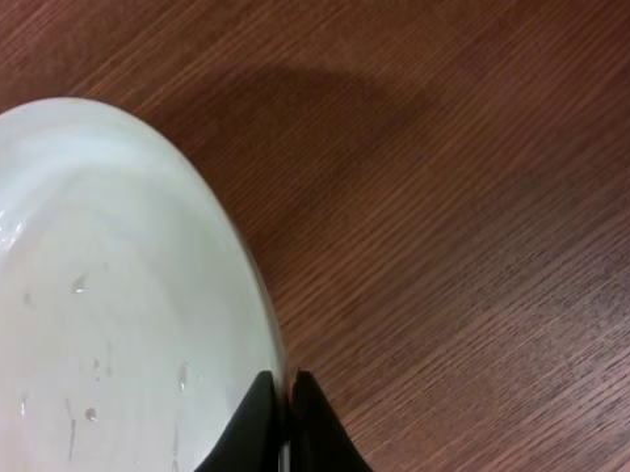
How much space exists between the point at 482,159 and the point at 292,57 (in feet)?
0.312

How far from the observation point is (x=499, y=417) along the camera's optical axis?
7.09 inches

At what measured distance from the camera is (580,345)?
0.180 meters

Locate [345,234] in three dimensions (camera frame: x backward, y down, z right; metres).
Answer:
(-0.187, -0.001, 0.013)

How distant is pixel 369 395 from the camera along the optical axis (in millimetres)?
182

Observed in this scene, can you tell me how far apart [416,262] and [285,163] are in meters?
0.071

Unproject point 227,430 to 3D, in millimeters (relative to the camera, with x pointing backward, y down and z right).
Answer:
(-65, 30, -14)

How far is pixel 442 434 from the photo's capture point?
18.0 centimetres

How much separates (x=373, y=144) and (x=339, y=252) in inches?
1.94

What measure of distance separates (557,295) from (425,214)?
0.063 meters

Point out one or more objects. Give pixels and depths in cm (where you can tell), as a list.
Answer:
- wooden table [499,197]: 18.5 cm
- wet white plate [66,302]

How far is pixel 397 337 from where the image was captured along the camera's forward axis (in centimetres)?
18.3

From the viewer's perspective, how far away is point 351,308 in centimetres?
18.5

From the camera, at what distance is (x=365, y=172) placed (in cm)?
18.8

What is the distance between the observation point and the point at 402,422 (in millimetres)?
181
